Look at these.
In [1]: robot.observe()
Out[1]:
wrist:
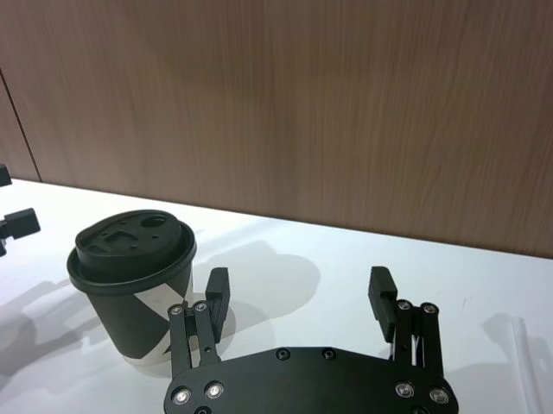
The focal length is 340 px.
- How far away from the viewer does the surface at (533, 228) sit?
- 377 mm
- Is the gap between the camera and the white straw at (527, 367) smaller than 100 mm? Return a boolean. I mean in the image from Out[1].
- False
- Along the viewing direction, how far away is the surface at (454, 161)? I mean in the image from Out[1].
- 372 mm
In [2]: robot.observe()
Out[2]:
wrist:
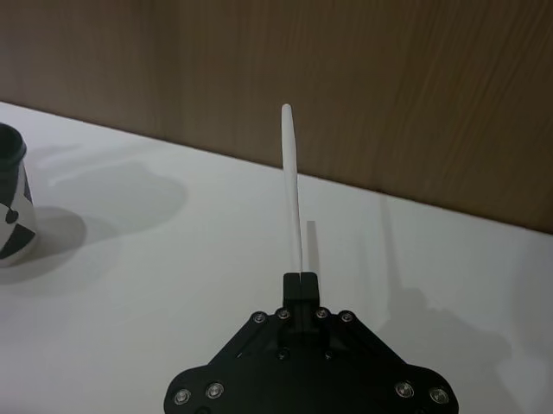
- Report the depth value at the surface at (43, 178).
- 337 mm
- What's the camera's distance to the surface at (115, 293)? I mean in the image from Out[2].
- 251 mm
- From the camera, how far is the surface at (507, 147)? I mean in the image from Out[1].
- 349 mm
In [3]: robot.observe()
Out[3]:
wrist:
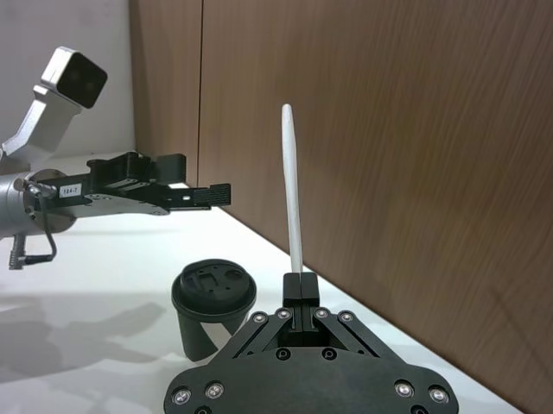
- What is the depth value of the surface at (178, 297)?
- 345 mm
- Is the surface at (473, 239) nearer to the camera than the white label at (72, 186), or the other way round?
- The white label at (72, 186)
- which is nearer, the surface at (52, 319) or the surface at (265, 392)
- The surface at (265, 392)
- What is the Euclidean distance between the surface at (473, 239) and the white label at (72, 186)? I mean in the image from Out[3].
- 407 mm
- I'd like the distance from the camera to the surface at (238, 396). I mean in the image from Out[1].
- 105 mm
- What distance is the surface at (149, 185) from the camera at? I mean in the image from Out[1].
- 529 mm
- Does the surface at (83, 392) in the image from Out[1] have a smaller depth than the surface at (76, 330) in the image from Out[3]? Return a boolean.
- True
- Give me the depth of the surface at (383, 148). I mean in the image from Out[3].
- 437 mm
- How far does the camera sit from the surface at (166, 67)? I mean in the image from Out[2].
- 397 mm
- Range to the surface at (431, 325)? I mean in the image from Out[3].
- 441 mm
